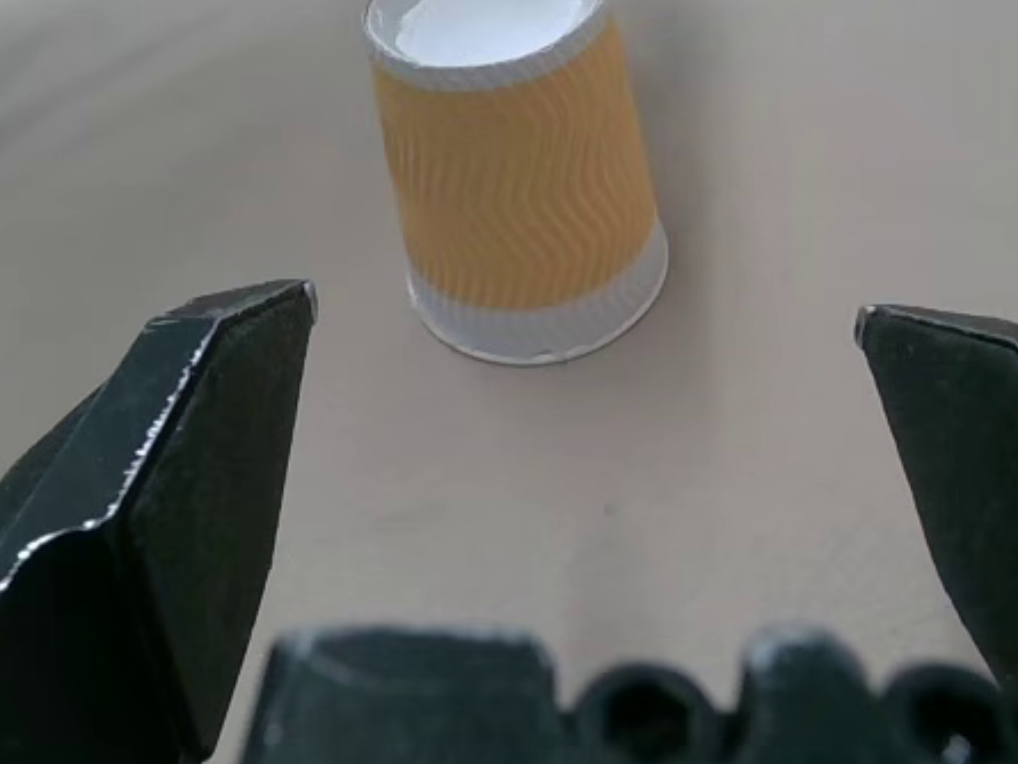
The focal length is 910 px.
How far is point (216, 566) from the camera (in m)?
0.070
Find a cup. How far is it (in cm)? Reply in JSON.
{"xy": [509, 110], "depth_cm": 18.2}
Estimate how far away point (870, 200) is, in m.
0.260
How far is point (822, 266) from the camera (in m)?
0.246
